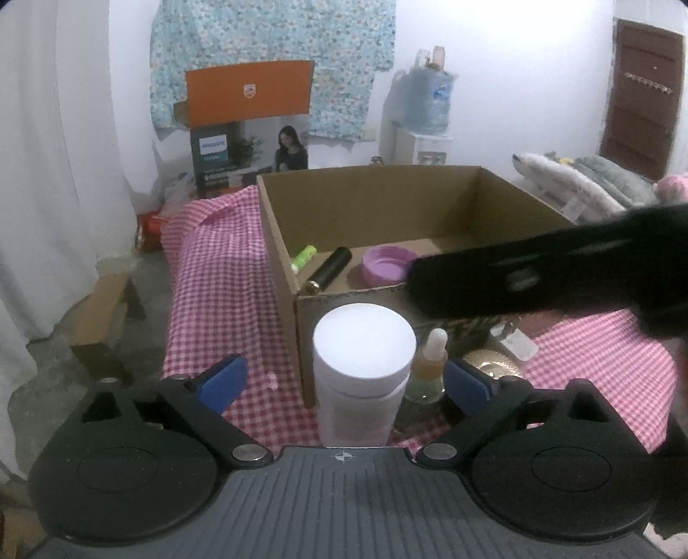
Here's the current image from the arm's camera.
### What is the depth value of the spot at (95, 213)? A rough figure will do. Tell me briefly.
Depth: 102 cm.

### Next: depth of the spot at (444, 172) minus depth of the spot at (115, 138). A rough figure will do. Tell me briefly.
-55 cm, approximately.

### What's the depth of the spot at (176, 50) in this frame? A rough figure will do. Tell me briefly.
Roughly 117 cm.

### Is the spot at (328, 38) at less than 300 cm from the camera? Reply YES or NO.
YES

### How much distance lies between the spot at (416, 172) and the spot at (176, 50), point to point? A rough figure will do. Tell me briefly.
Roughly 167 cm.

